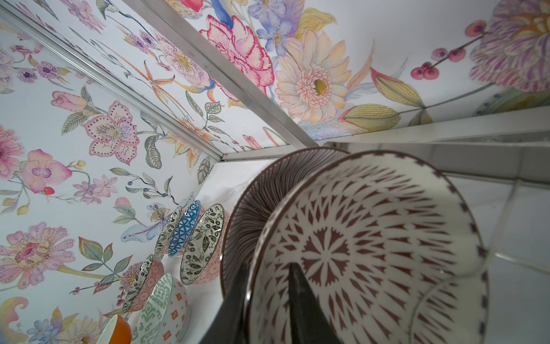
### Must the jaws be moved left so they line up with the purple-patterned white ceramic bowl at (365,246)? Return a boolean.
false

